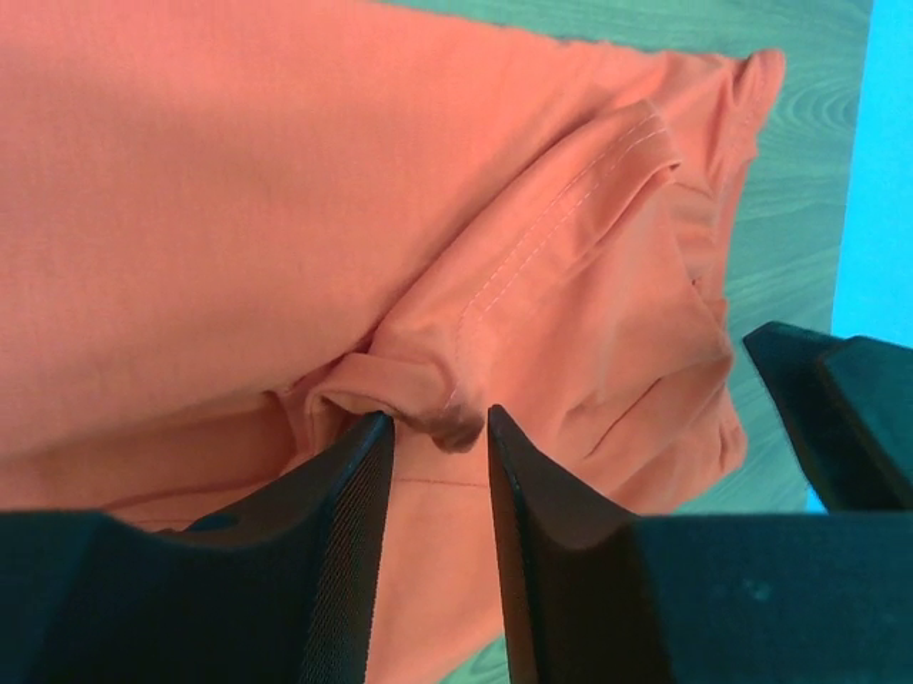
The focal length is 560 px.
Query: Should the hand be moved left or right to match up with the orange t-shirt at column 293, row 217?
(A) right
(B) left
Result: B
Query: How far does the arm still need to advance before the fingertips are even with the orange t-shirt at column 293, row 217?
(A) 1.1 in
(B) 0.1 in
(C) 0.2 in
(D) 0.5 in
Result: A
